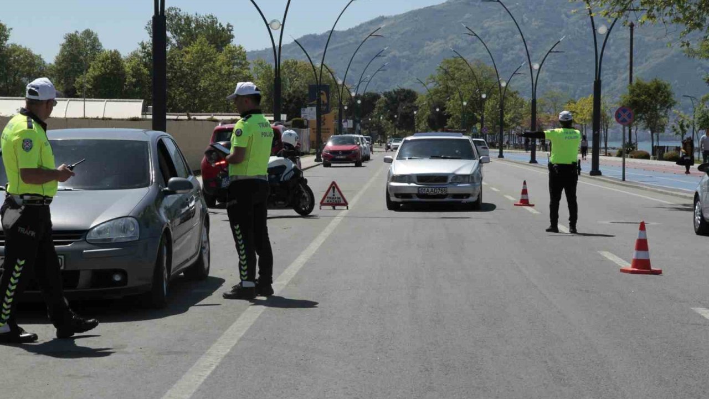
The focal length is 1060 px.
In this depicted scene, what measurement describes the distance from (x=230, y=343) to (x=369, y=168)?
148 ft

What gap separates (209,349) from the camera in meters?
7.03

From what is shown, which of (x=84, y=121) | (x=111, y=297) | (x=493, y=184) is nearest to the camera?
(x=111, y=297)

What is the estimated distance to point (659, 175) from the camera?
1767 inches

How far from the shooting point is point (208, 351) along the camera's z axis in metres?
6.95

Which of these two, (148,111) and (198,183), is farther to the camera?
(148,111)

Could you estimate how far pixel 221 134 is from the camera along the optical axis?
2311 cm

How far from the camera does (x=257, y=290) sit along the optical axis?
31.2 feet

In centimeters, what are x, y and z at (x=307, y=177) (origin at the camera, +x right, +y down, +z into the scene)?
(-178, -82, 3991)

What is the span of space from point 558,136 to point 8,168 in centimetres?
1111

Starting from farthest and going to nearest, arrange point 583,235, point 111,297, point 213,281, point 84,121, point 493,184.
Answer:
point 84,121
point 493,184
point 583,235
point 213,281
point 111,297

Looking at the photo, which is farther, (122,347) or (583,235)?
(583,235)

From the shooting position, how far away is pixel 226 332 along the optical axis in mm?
7695

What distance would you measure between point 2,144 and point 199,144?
36.5m

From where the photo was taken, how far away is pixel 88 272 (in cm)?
825

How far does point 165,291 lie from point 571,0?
2081 cm

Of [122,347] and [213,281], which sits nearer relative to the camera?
[122,347]

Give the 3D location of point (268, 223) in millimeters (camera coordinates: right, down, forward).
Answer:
(-1481, 405, 18297)

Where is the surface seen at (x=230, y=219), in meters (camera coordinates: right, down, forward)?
(-1.12, 0.18, 9.62)

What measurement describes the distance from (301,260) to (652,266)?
4049 millimetres

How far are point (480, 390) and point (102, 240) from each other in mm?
3684

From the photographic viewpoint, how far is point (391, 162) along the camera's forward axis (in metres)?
23.0

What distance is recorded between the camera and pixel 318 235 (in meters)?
15.8
